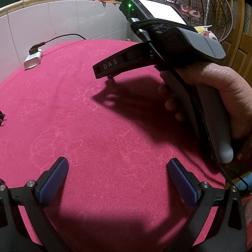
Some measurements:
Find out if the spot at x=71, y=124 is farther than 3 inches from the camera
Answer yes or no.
yes
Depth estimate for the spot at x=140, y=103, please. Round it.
approximately 6 inches
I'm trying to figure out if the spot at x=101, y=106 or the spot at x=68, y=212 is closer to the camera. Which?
the spot at x=68, y=212
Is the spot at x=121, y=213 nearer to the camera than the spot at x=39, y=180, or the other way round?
the spot at x=39, y=180
